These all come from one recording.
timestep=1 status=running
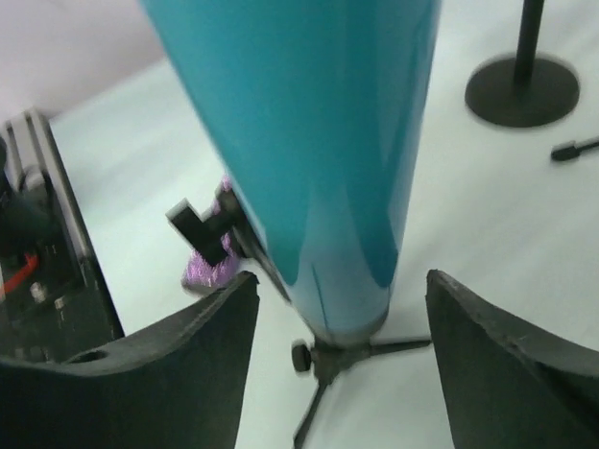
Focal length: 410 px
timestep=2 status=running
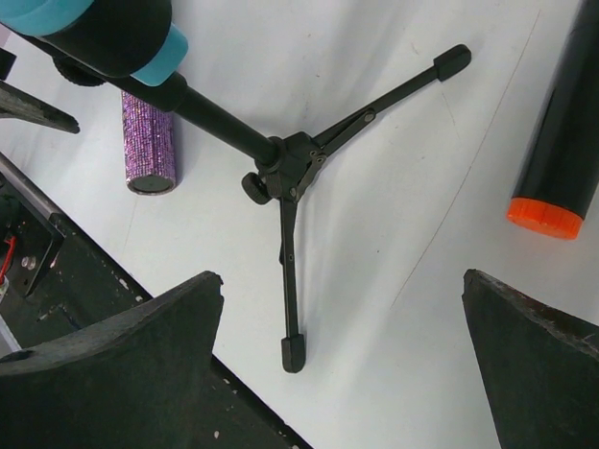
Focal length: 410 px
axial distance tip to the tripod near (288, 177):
10 centimeters
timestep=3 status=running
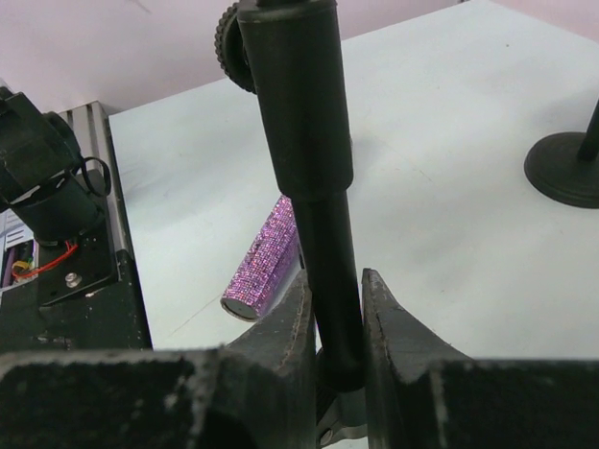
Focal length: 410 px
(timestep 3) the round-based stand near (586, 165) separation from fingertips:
37 centimeters
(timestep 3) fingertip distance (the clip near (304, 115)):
8 centimeters
